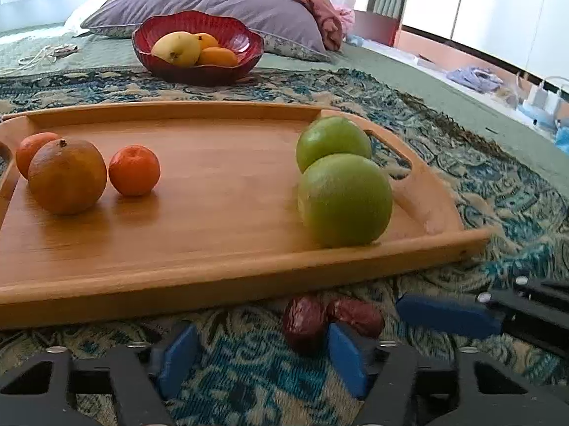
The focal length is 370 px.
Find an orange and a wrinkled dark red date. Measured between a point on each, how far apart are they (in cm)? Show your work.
Orange: pixel (135, 170), depth ≈ 22.7 cm
Wrinkled dark red date: pixel (305, 313), depth ≈ 17.0 cm
Difference in the image plane ≈ 13.0 cm
Depth difference = 22.7 − 17.0 = 5.7 cm
Total distance = √(difference in the image plane² + depth difference²) = √(13.0² + 5.7²) = 14.2 cm
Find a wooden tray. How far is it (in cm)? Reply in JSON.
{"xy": [217, 235], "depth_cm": 22.5}
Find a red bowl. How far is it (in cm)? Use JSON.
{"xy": [231, 32], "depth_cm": 58.9}
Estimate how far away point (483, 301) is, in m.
0.161
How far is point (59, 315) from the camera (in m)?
0.147
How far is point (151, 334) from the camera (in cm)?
16.5
